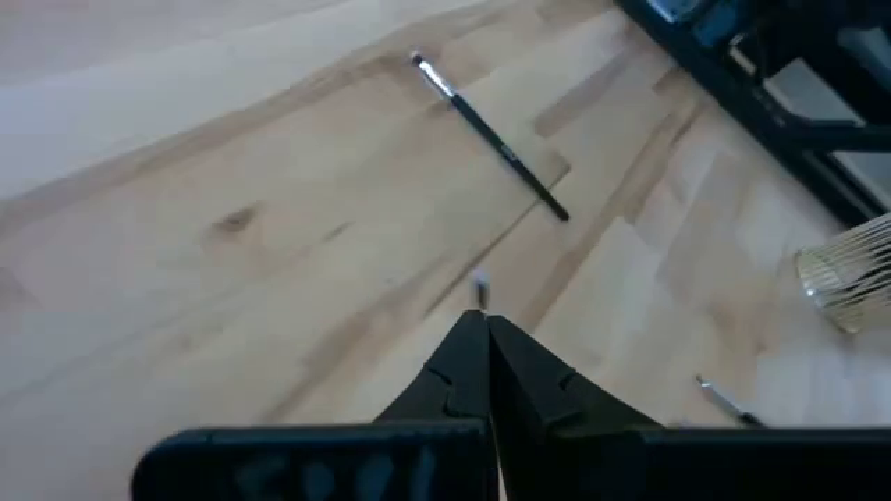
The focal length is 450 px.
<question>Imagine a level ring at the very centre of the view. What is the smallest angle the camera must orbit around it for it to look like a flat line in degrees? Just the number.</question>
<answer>52</answer>
